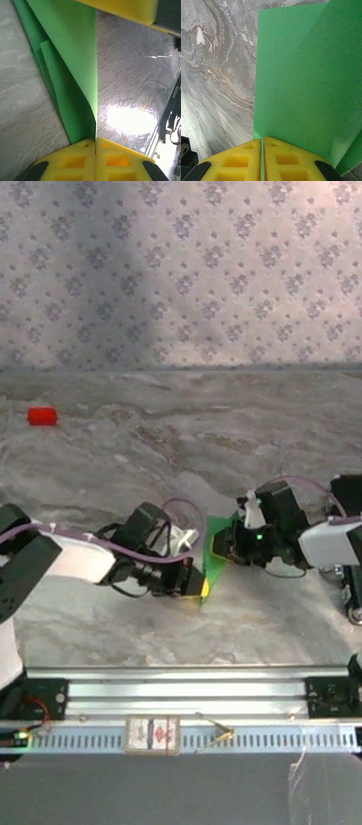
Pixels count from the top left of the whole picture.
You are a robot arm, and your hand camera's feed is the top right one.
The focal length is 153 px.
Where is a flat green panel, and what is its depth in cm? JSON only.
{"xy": [311, 79], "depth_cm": 6.4}
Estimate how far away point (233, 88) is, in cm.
12.0
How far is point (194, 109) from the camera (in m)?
0.207
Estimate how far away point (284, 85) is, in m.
0.077
